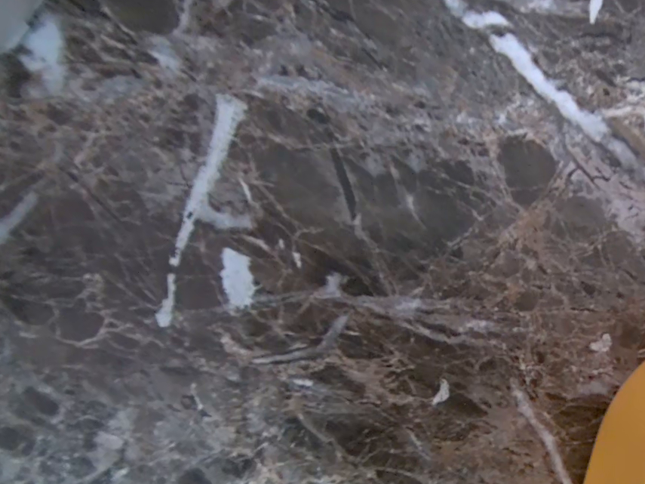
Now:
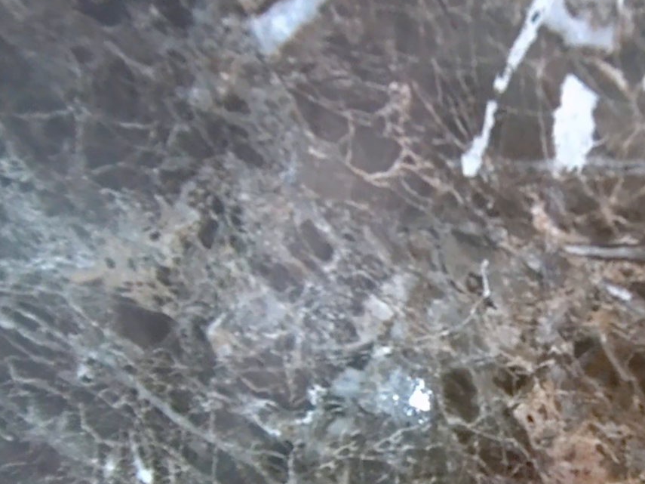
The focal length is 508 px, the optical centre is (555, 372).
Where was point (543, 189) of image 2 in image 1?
[226, 325]
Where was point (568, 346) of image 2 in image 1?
[275, 429]
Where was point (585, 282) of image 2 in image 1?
[274, 381]
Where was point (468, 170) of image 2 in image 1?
[163, 323]
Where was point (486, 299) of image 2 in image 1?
[201, 411]
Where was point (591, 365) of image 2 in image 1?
[296, 438]
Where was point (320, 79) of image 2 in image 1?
[20, 281]
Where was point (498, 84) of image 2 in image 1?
[172, 261]
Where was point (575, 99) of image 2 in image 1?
[234, 262]
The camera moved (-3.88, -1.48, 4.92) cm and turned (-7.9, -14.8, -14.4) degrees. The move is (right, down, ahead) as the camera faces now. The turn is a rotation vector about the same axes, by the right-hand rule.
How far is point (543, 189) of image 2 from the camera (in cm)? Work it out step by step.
In image 1: (226, 325)
Lens distortion: small, but non-square pixels can throw off triangulation
Depth by eye ≈ 9.2 cm
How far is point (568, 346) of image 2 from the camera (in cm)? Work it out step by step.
In image 1: (275, 429)
Lens distortion: small
Corrected for the turn = (275, 429) rotated by (7.9, 14.8, 14.4) degrees = (430, 308)
Disparity in x = 430 − 568 = -138 px
Pixels from centre = 430 − 555 = -125 px
Depth = (focal length × move right − pixels from centre × move ahead) / disparity = (508 × (-3.88) − (-125) × 4.92) / (-138) = (-1971.04 − (-615)) / (-138) = -1356.04 / (-138) = 9.8 cm
